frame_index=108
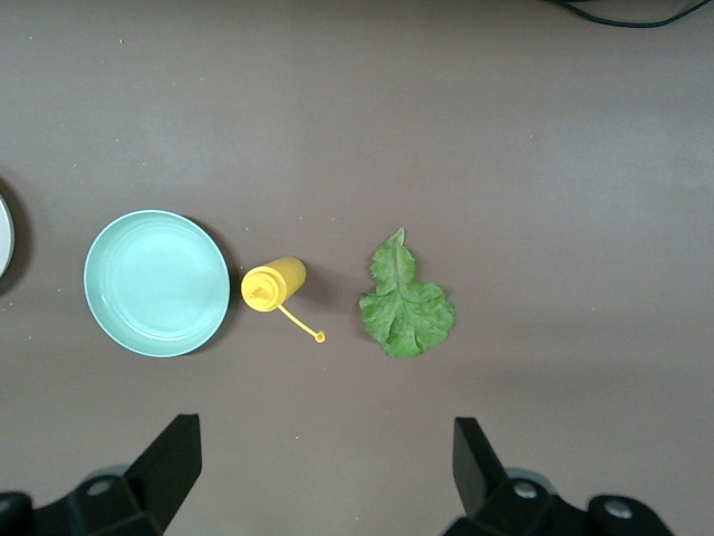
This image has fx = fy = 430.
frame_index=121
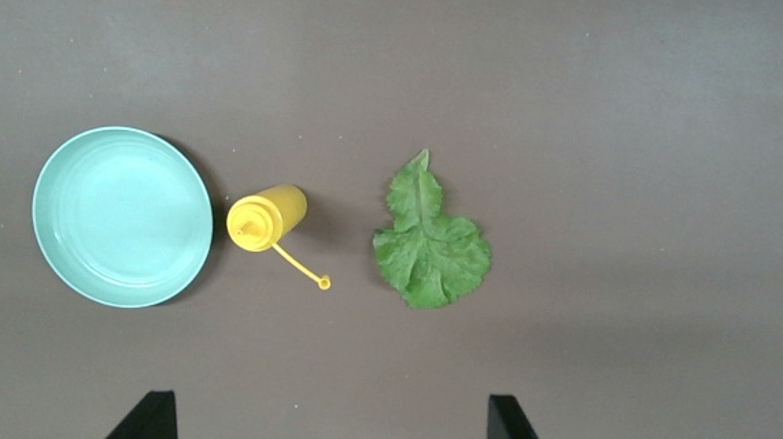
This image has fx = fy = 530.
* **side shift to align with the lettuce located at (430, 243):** 8 cm right
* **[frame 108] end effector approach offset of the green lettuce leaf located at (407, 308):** 41 cm
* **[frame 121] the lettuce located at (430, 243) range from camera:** 57 cm
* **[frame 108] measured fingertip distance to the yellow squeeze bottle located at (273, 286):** 29 cm
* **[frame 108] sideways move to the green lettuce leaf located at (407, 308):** 8 cm right
